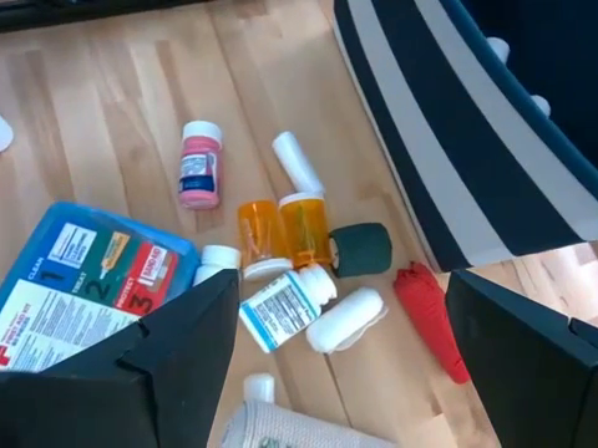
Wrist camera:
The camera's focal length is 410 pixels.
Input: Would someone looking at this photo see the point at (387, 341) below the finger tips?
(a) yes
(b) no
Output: (a)
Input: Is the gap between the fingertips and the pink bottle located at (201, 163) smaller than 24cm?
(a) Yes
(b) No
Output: (b)
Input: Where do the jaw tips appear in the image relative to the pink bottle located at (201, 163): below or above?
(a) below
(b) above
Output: (a)
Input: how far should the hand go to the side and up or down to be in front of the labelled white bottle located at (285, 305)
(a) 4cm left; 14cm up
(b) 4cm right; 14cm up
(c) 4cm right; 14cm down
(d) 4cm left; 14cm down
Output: (d)
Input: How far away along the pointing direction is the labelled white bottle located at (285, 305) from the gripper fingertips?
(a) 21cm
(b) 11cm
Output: (a)
